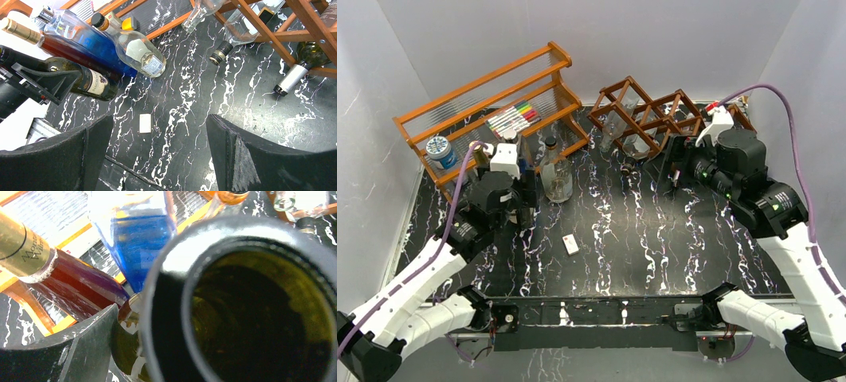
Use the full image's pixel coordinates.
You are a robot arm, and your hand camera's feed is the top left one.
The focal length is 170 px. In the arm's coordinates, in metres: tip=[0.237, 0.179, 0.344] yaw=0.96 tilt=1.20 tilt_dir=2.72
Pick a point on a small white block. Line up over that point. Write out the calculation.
Small white block: pixel (145, 123)
Where the gripper would land: (219, 136)
Offset right in the image ≈ -0.210 m
Offset up in the image ≈ 0.045 m
Image right, in the arm's axes = (cos(yaw), sin(yaw)) = (cos(0.96), sin(0.96)) = (0.574, 0.819)
Image up, in the arm's axes = (-sin(yaw), cos(yaw)) = (-0.819, 0.574)
Move = offset right × image right + offset up × image up = -0.210 × (0.574, 0.819) + 0.045 × (-0.819, 0.574) = (-0.157, -0.146) m
New position = tip + move = (0.237, 0.179) + (-0.157, -0.146) = (0.080, 0.033) m
Distance to move = √((-0.157)² + (-0.146)²) = 0.214 m
Lined up before the move (within 0.02 m)? 0.214 ≥ 0.02, so no
